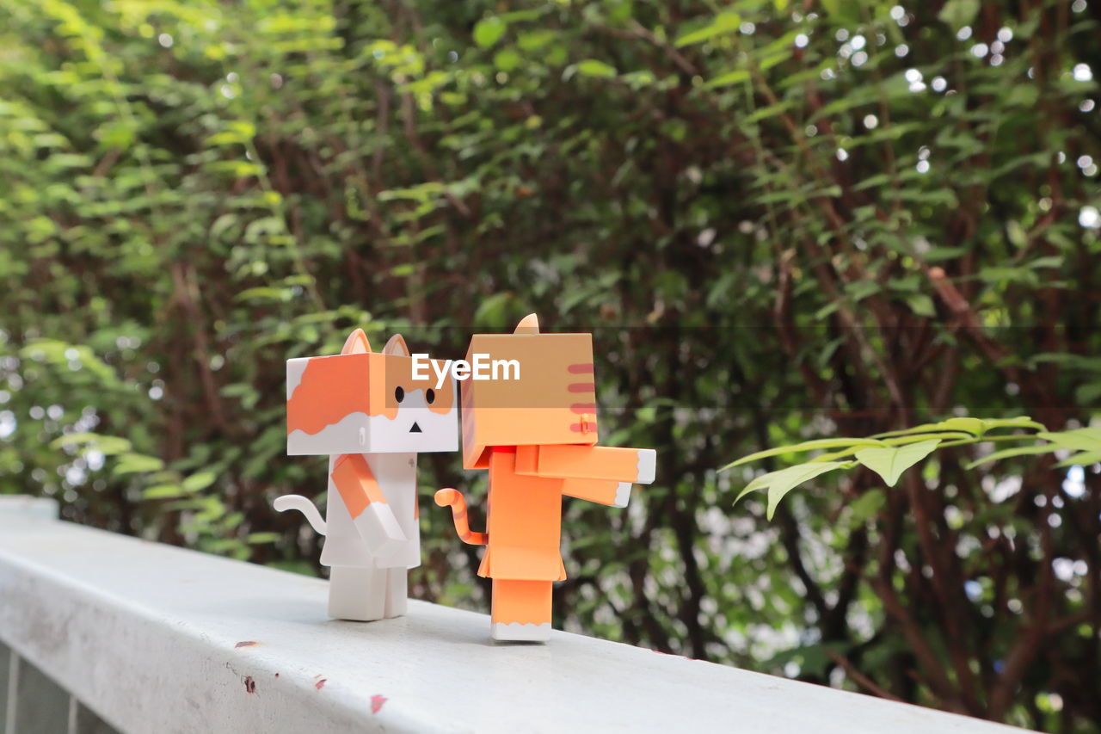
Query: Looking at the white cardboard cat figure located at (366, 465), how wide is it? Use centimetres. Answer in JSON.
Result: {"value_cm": 2.8}
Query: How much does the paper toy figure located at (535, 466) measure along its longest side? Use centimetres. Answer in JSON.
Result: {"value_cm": 5.1}
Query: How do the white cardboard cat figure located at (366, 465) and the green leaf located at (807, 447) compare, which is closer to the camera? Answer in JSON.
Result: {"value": "green leaf"}
